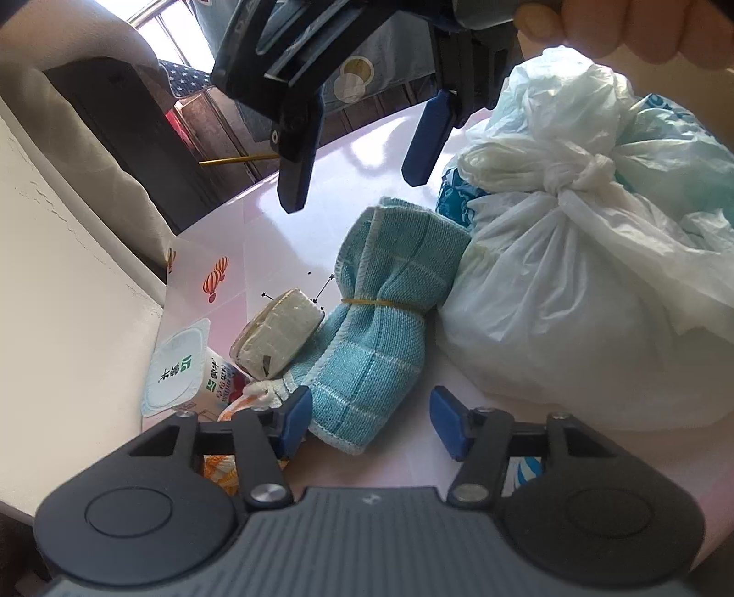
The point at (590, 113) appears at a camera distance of 11.9 centimeters.
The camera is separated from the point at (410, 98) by 122.8 centimeters.
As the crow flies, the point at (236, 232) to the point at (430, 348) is 30.1 centimeters.
